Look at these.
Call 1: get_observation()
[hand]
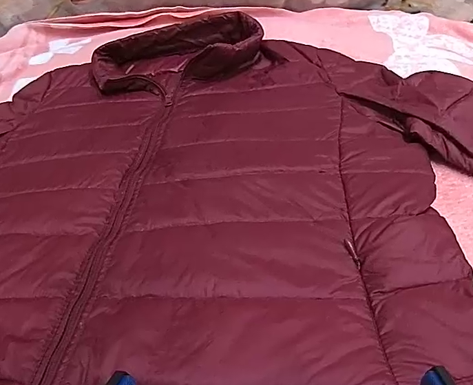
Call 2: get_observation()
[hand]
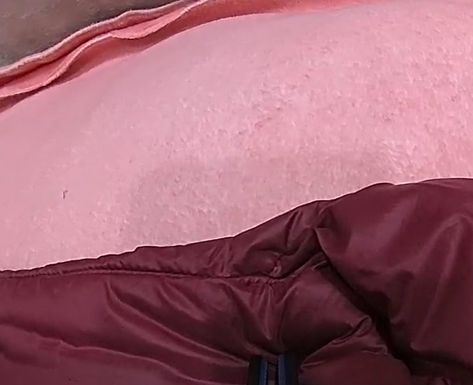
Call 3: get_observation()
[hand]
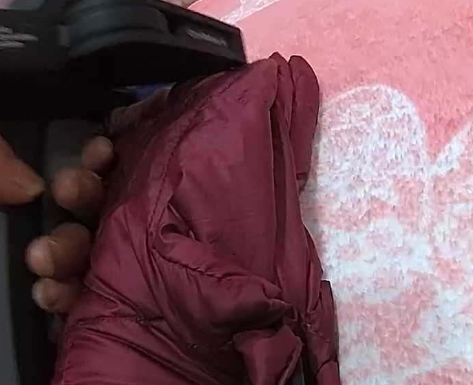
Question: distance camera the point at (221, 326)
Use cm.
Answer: 11.4

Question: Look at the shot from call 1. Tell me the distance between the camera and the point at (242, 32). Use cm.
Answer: 53.9

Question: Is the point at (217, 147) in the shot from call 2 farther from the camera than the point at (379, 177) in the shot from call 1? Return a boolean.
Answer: False

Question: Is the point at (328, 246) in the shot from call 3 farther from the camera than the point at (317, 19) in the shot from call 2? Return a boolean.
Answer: False

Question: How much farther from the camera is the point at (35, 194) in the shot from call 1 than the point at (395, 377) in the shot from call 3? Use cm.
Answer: 25.0

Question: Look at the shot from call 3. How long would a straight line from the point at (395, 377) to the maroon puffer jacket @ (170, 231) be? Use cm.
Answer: 8.1

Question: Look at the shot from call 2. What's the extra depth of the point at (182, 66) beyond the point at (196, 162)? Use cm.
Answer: 6.0

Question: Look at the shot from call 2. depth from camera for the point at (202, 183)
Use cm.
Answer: 15.5

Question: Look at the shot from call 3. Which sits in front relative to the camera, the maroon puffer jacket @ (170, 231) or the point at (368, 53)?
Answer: maroon puffer jacket @ (170, 231)

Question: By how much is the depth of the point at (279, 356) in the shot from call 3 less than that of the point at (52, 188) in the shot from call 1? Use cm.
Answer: 25.5

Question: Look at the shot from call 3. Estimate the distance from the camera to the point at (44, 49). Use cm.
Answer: 11.8

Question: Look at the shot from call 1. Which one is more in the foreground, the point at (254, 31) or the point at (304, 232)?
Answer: point at (304, 232)

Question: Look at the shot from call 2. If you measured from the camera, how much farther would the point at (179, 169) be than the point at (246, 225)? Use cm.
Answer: 3.0

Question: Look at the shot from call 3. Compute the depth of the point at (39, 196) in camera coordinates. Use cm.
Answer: 14.0

